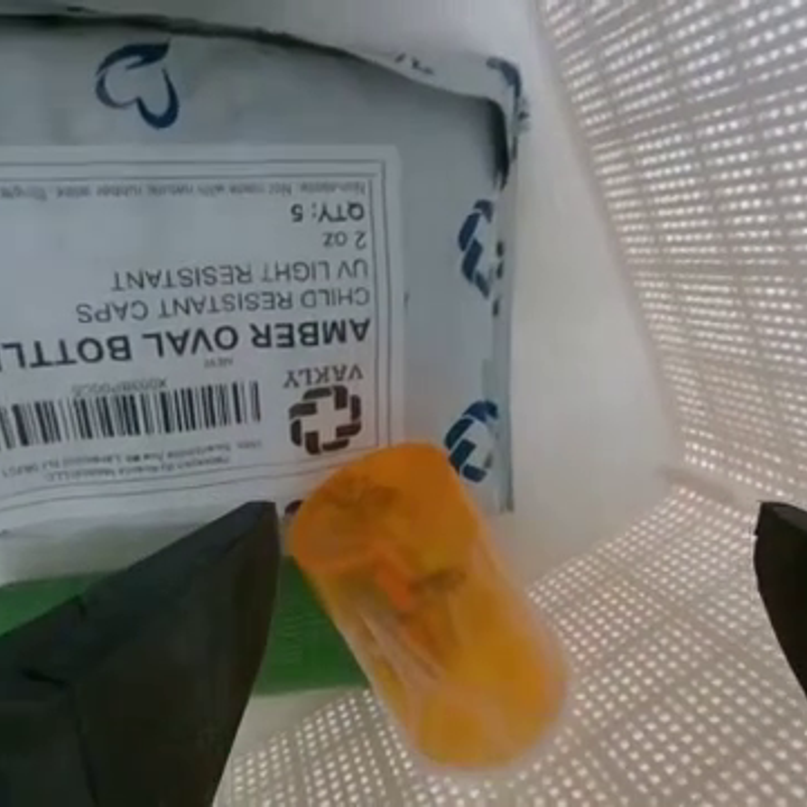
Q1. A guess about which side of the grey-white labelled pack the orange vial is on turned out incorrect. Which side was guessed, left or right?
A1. Left.

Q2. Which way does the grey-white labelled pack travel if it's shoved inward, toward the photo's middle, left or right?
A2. Right.

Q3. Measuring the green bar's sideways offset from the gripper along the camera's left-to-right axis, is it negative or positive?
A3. Negative.

